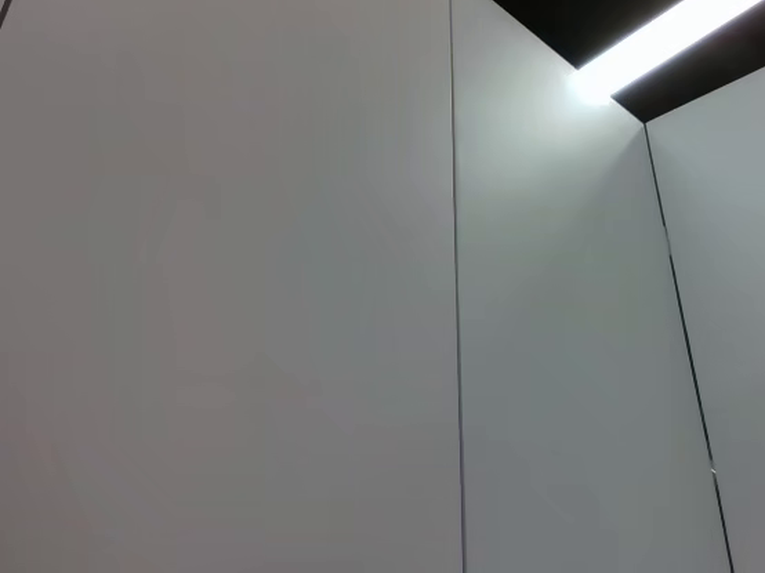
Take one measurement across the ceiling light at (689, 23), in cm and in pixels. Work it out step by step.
Actual size ~ 14.9 cm
Edges: (677, 5), (700, 39)
Size in the image = sqrt((700 - 677)**2 + (39 - 5)**2) = 41 px
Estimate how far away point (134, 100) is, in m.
0.556
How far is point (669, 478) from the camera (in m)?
0.911
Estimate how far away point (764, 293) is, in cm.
102.7
